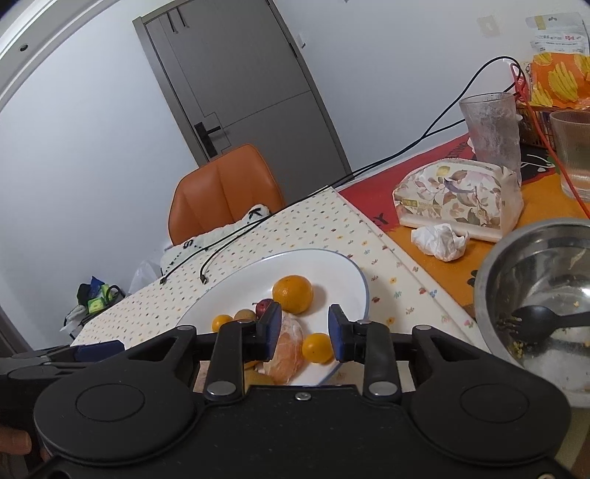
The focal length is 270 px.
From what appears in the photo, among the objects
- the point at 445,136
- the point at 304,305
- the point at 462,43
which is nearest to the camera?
the point at 304,305

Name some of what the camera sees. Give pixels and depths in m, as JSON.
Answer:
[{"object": "white plate", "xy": [332, 265], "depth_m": 0.259}, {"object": "steel bowl", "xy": [535, 287], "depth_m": 0.142}, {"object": "crumpled tissue", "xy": [439, 241], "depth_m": 0.242}, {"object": "floral tissue pack", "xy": [457, 199], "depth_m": 0.240}, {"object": "peeled orange-pink segment", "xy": [290, 350], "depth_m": 0.199}]

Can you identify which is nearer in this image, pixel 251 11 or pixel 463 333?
pixel 463 333

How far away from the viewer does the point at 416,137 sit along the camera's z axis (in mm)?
921

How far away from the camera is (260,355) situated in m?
0.10

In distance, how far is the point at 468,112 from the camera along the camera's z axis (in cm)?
26.5

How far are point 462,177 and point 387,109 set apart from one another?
3.062 feet

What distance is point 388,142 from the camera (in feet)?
3.73

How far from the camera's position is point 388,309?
223 millimetres

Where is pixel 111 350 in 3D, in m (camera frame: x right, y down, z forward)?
(-0.196, 0.109, 0.216)

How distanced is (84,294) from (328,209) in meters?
1.98

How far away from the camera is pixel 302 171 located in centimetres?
175.3

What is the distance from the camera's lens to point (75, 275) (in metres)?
1.58

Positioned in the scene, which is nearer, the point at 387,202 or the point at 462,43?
the point at 387,202

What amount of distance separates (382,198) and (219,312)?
302 millimetres

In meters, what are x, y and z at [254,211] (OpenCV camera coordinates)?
(-0.151, -0.100, 0.833)

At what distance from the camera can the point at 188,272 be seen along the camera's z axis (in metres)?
0.51

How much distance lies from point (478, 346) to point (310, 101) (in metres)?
1.75
